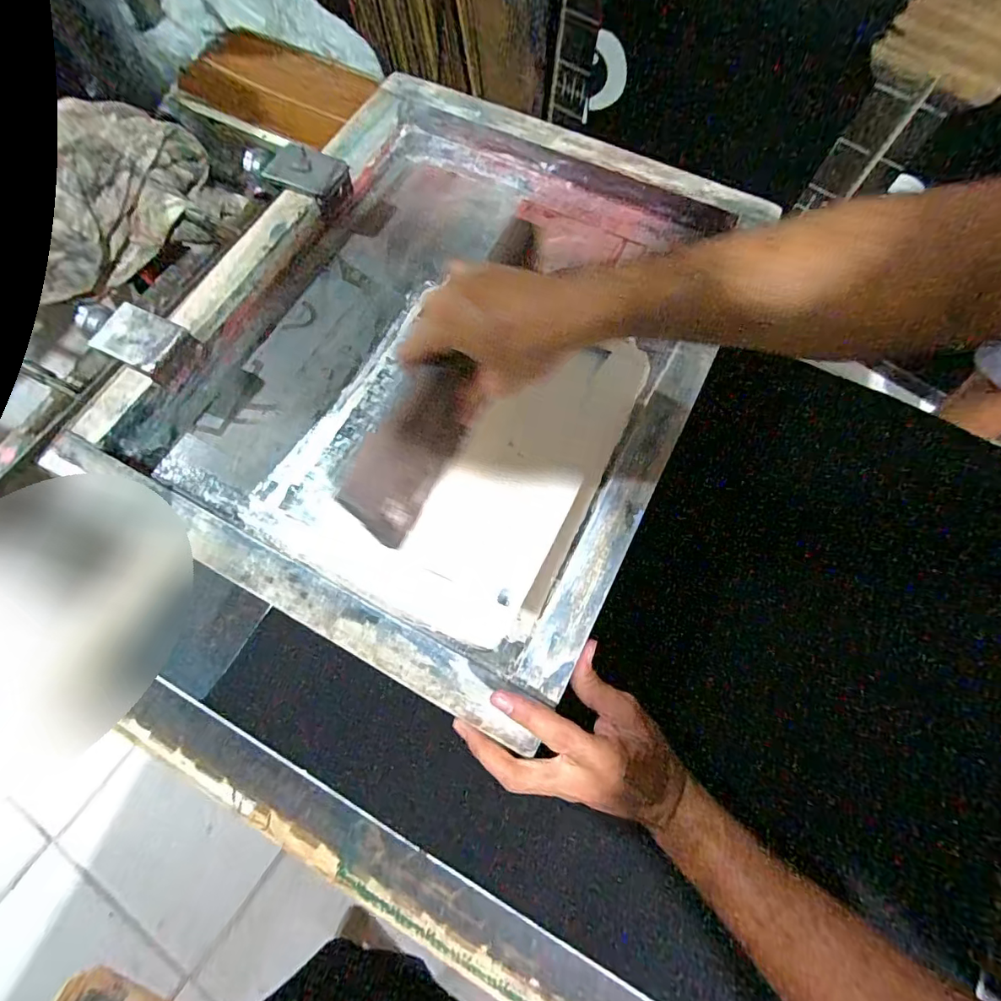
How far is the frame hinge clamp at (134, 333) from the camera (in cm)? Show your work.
Edge pixels: (88, 346), (193, 338)
Real span ≈ 9.7 cm
Span in pixels = √((193 − 88)² + (346 − 338)²) = 105 px
Focal length ≈ 490 px
Depth = focal length × real span / span in pixels = 490 × 9.7 / 105 = 45.3 cm
